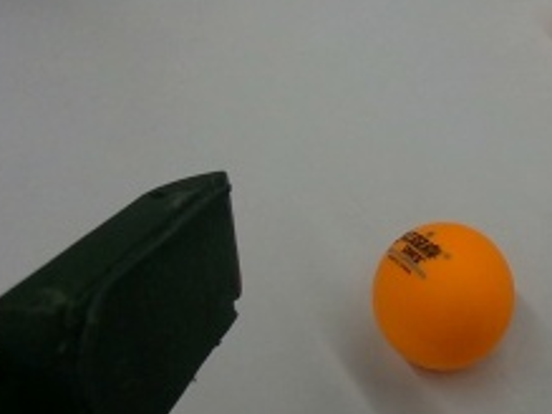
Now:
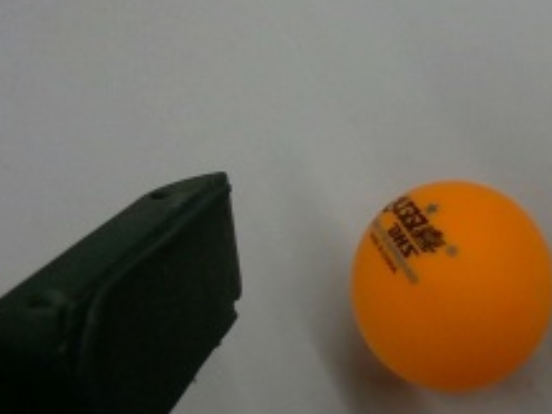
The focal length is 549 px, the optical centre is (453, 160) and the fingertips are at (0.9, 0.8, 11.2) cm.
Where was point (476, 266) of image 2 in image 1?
[463, 264]
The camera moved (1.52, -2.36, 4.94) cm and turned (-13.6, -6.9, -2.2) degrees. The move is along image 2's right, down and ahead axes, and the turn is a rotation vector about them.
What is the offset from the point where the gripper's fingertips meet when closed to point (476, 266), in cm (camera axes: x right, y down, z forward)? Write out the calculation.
Same point in image 1: (463, 264)
Lens distortion: small
With the camera's turn undone = (463, 264) rotated by (13.6, 6.9, 2.2) degrees = (528, 134)
Parallax in y = 134 − 266 = -132 px
Pixels from centre = 134 − 160 = -26 px
Depth = (focal length × move down − pixels from centre × move ahead) / parallax = (549 × (-2.36) − (-26) × 4.94) / (-132) = (-1295.64 − (-128.44)) / (-132) = -1167.2 / (-132) = 8.8 cm
Right of the camera = (x − centre x) × depth / focal length = (476 − 453) × 8.8 / 549 = 0.4 cm
Down from the camera = (y − centre y) × depth / focal length = (266 − 160) × 8.8 / 549 = 1.7 cm
Offset = (right, down, depth) − fingertips = (0.4, 1.7, 8.8) − (0.9, 0.8, 11.2) = (-0.5, 0.9, -2.4) cm
Between the fingers? maybe
